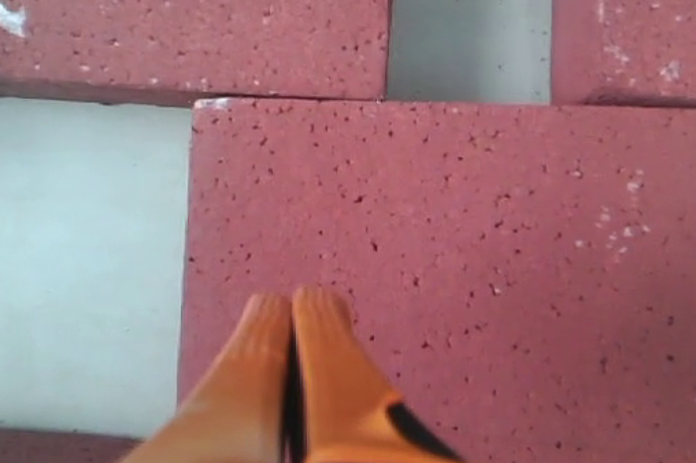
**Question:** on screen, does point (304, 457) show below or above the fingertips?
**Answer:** below

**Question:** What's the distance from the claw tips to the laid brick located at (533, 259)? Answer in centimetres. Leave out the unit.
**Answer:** 9.4

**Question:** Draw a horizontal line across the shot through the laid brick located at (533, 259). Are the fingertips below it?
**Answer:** yes

